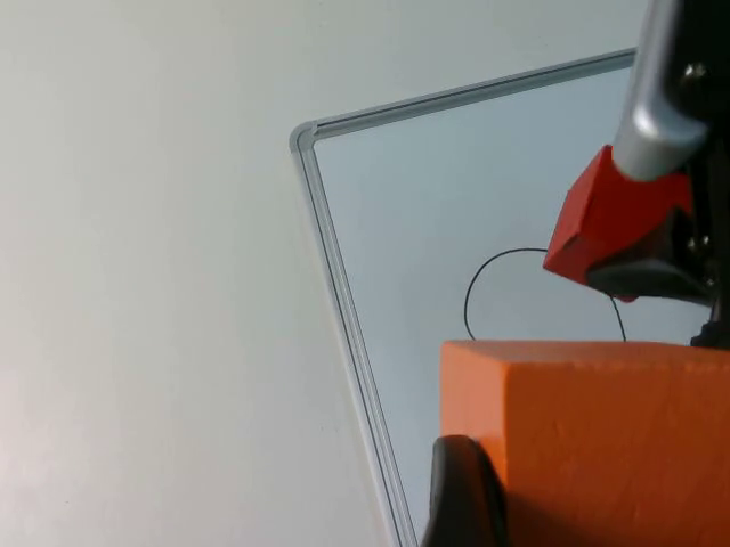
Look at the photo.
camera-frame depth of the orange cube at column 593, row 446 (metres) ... 0.098
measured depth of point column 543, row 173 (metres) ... 0.531
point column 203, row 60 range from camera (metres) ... 0.585
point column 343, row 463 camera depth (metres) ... 0.458
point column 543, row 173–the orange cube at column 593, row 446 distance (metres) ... 0.457
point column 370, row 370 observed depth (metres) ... 0.478
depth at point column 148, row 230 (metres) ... 0.526
